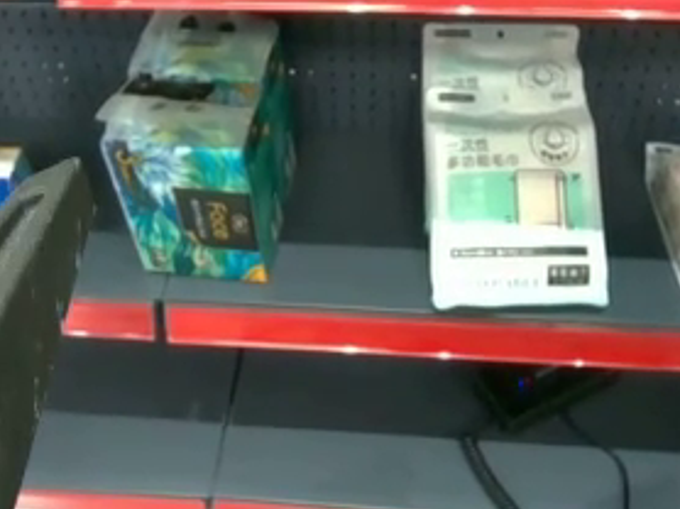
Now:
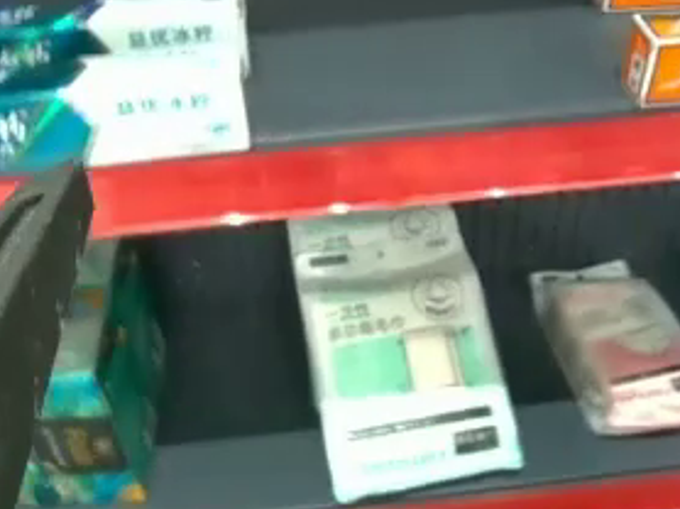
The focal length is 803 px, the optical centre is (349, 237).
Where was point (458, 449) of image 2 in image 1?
[550, 280]
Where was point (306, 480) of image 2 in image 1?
[410, 289]
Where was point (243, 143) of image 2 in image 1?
out of view
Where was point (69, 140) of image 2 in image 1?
out of view
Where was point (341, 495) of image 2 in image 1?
[439, 302]
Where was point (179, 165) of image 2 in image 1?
out of view
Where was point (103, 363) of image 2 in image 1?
[251, 148]
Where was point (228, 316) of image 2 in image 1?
[354, 144]
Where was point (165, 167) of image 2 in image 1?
out of view
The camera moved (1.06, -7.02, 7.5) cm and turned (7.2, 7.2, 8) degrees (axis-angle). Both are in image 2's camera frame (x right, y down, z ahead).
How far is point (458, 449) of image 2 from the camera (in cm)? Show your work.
Match in image 1: (550, 280)
Lens distortion: small
Without the rotation = (550, 280) rotated by (-7.2, -7.2, -8) degrees = (458, 359)
Disparity in y = 359 − 449 = -90 px
Pixels from centre = 359 − 237 = 122 px
Depth = (focal length × move down − pixels from centre × move ahead) ÷ disparity = (803 × (-7.02) − 122 × 7.5) ÷ (-90) = (-5637.06 − 915) ÷ (-90) = -6552.06 ÷ (-90) = 72.8 cm
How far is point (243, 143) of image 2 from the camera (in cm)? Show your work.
Match in image 1: out of view, so can't triangulate
Depth ≈ 44.5 cm
